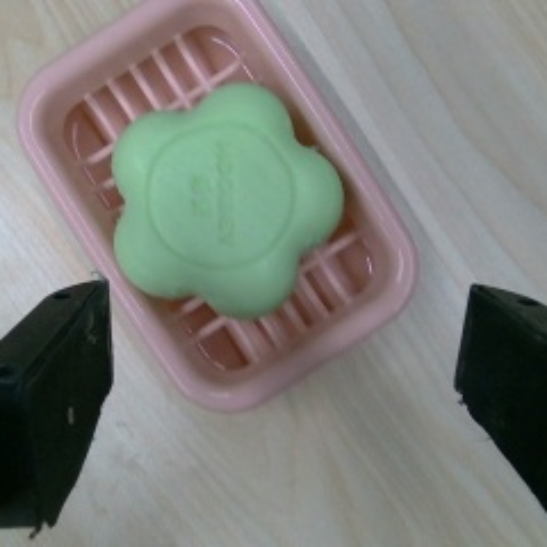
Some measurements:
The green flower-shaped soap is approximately 5.8 cm in width.
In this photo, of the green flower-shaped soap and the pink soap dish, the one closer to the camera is the green flower-shaped soap.
